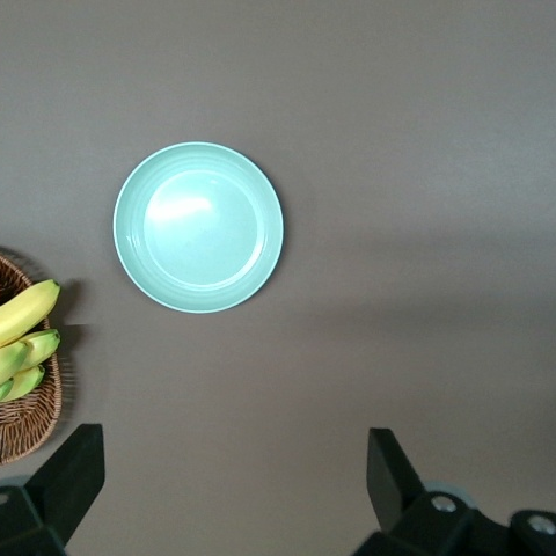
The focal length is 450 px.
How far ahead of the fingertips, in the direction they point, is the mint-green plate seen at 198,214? 38.6 centimetres
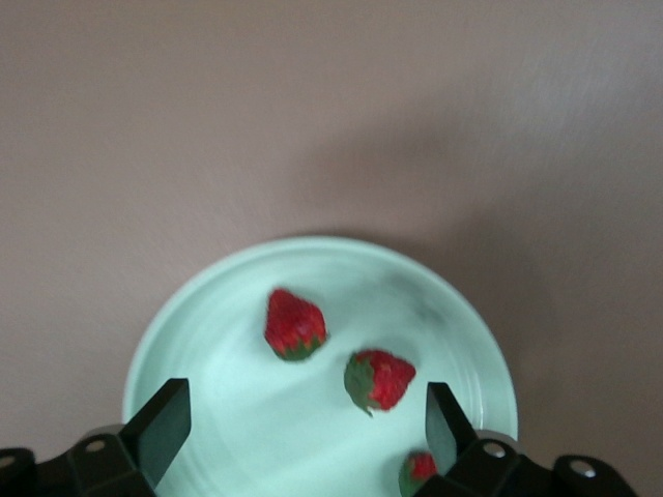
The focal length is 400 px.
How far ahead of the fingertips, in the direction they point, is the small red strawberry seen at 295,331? 3.4 centimetres
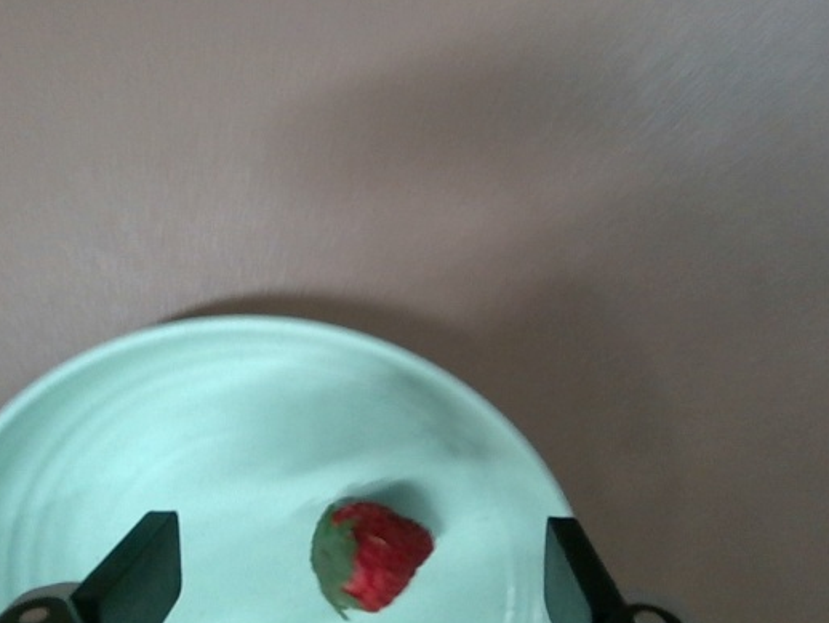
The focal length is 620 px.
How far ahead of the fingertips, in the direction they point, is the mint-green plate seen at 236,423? 3.0 centimetres
